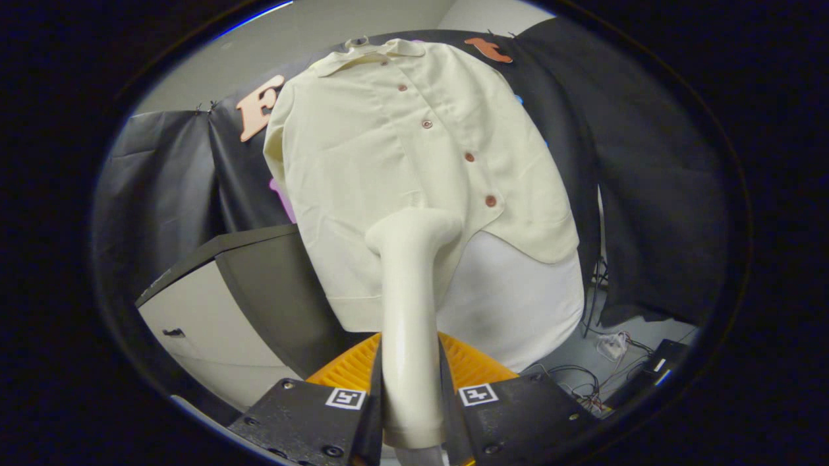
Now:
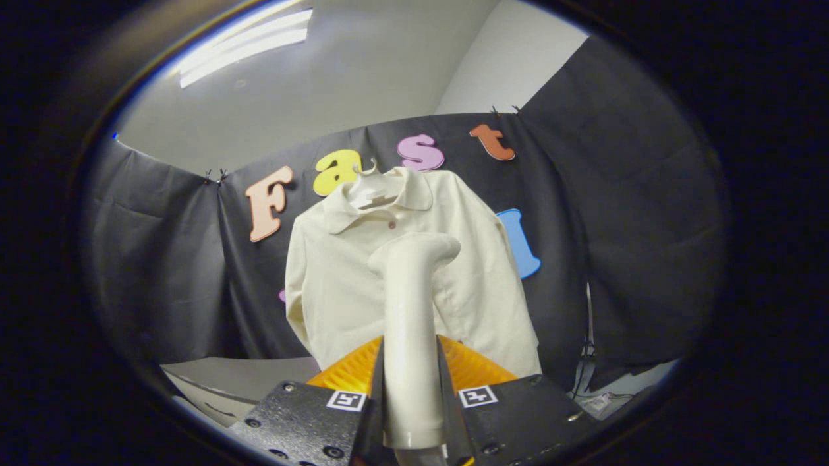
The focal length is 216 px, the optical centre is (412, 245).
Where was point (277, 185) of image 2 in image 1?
[269, 90]
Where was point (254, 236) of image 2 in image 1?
[244, 137]
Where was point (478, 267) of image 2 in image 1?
[477, 97]
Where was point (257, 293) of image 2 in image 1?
[245, 189]
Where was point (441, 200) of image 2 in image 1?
[434, 52]
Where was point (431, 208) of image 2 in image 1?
[424, 55]
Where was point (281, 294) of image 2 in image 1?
[272, 183]
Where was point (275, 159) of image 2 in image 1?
[265, 77]
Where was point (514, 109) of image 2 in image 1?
[511, 34]
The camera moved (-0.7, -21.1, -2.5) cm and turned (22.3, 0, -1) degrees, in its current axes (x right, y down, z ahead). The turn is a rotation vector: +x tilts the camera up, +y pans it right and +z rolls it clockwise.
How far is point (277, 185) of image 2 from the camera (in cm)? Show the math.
In image 1: (269, 90)
Lens distortion: too large to triangulate
Depth by eye ≈ 76.7 cm
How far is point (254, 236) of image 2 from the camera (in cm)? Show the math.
In image 1: (244, 137)
Lens distortion: too large to triangulate
Depth by eye ≈ 71.2 cm
